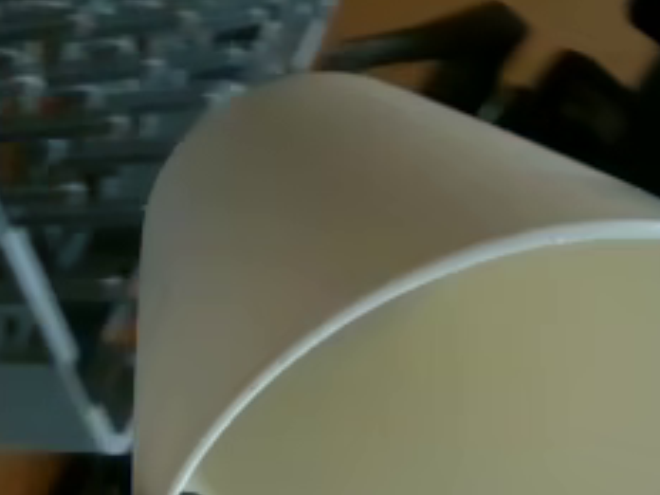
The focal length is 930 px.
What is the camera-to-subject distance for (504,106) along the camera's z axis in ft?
1.10

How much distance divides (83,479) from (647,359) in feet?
1.56

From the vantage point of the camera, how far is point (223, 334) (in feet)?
0.29

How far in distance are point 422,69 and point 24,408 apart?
8.44 inches

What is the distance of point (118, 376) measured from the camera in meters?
0.40

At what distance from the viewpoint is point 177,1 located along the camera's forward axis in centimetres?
59.5

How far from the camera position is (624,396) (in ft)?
0.45

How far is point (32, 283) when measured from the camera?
0.34 m

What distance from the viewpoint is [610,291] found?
0.437ft

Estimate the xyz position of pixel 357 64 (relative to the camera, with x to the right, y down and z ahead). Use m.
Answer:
(0.008, -0.060, 0.306)

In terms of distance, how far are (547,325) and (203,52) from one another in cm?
51.4

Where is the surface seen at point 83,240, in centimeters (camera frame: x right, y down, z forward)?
(-13.8, -0.4, 50.5)

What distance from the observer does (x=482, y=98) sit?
33.2cm

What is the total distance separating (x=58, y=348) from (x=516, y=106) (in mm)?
193

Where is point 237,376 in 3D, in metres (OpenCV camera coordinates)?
(-0.008, 0.011, 0.081)

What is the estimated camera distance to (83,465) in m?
0.55
